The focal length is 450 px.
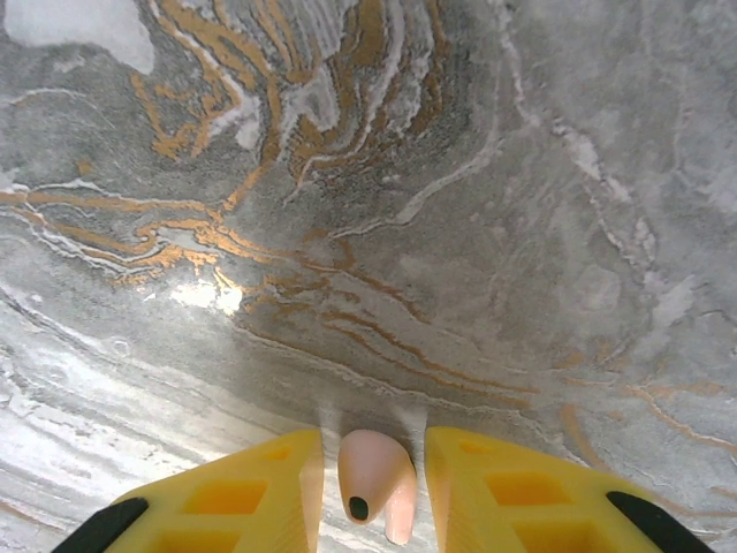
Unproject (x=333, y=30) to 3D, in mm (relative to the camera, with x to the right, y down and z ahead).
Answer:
(-5, -35, 63)

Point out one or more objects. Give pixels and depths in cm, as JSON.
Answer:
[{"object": "pale pink earbud", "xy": [374, 472], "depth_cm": 8.5}, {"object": "bench", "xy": [461, 173], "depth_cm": 7.0}]

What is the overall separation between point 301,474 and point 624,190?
0.223 ft

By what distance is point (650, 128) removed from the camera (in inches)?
2.61

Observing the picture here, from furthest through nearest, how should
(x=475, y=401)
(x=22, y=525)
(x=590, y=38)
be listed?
(x=22, y=525) > (x=475, y=401) > (x=590, y=38)

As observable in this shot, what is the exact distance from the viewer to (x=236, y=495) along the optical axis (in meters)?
0.072

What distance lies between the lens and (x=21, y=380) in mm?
91

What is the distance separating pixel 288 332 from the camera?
3.29 inches

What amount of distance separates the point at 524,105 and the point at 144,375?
0.084 m

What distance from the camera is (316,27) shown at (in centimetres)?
6.3

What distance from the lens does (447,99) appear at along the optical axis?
6.6cm

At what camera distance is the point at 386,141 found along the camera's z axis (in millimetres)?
69

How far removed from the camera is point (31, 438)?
9.7 cm

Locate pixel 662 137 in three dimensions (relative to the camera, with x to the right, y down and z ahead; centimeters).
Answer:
(4.4, -2.1, 6.7)

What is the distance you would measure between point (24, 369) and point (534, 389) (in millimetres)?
101

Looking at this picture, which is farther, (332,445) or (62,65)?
(332,445)

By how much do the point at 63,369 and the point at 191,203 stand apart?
0.153ft

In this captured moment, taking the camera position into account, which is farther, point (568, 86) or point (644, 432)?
point (644, 432)
